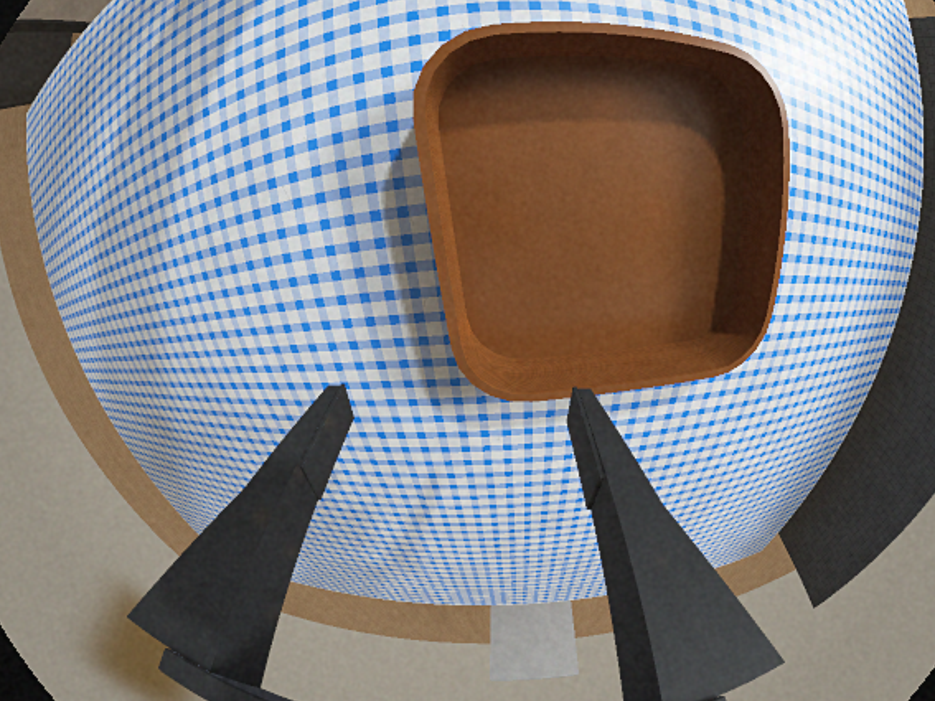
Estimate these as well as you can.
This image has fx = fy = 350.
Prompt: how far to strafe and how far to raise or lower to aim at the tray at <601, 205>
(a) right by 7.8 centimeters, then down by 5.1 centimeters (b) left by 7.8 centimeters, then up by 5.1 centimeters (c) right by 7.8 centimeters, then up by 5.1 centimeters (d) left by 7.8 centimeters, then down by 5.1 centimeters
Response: (c) right by 7.8 centimeters, then up by 5.1 centimeters

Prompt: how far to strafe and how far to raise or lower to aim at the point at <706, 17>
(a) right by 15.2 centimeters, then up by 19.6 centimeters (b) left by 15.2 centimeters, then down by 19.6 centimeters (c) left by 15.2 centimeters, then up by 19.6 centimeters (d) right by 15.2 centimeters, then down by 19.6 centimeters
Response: (a) right by 15.2 centimeters, then up by 19.6 centimeters

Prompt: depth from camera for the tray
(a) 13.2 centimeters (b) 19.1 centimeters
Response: (b) 19.1 centimeters

